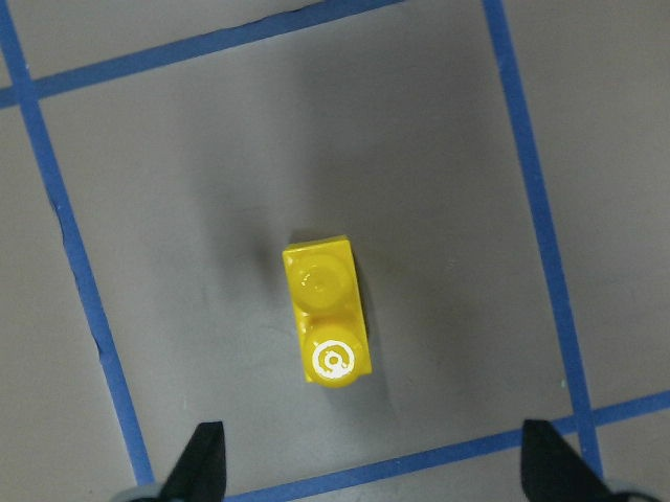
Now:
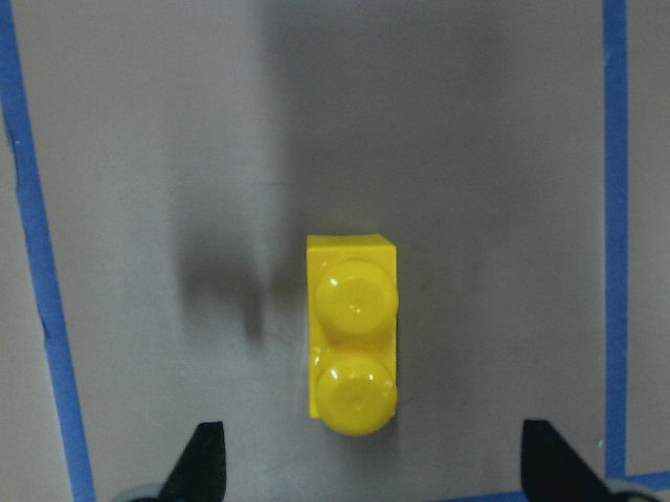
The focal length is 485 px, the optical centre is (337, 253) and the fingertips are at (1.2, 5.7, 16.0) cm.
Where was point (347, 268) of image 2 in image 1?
[310, 260]
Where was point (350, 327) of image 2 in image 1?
[318, 304]
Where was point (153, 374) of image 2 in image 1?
[185, 372]
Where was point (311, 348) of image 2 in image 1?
[299, 330]
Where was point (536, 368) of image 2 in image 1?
[494, 324]
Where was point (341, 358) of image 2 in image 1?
[319, 331]
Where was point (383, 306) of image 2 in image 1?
[339, 284]
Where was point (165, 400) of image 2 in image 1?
[198, 390]
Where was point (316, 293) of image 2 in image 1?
[291, 283]
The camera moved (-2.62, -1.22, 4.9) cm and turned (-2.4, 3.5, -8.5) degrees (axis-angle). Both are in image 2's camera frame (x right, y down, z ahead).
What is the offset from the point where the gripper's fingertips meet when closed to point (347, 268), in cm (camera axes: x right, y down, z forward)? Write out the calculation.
In image 1: (310, 260)
Lens distortion: small
With the camera's turn undone = (310, 260) rotated by (2.4, -3.5, 8.5) degrees = (281, 233)
Shift in x = 281 - 347 = -66 px
Pixels from centre = 281 - 337 = -56 px
Depth = (focal length * move right - pixels from centre * move ahead) / shift = (485 * (-2.62) - (-56) * 4.9) / (-66) = (-1270.7 - (-274.4)) / (-66) = -996.3 / (-66) = 15.1 cm
Right of the camera = (x - centre x) * depth / focal length = (347 - 337) * 15.1 / 485 = 0.3 cm
Down from the camera = (y - centre y) * depth / focal length = (268 - 253) * 15.1 / 485 = 0.5 cm
Offset = (right, down, depth) - fingertips = (0.3, 0.5, 15.1) - (1.2, 5.7, 16.0) = (-0.9, -5.2, -0.9) cm
Between the fingers? no
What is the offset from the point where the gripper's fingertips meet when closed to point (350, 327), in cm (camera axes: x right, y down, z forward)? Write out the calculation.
In image 1: (318, 304)
Lens distortion: small
With the camera's turn undone = (318, 304) rotated by (2.4, -3.5, 8.5) degrees = (283, 278)
Shift in x = 283 - 350 = -67 px
Pixels from centre = 283 - 337 = -54 px
Depth = (focal length * move right - pixels from centre * move ahead) / shift = (485 * (-2.62) - (-54) * 4.9) / (-67) = (-1270.7 - (-264.6)) / (-67) = -1006.1 / (-67) = 15.0 cm
Right of the camera = (x - centre x) * depth / focal length = (350 - 337) * 15.0 / 485 = 0.4 cm
Down from the camera = (y - centre y) * depth / focal length = (327 - 253) * 15.0 / 485 = 2.3 cm
Offset = (right, down, depth) - fingertips = (0.4, 2.3, 15.0) - (1.2, 5.7, 16.0) = (-0.8, -3.4, -1.0) cm
Between the fingers? no
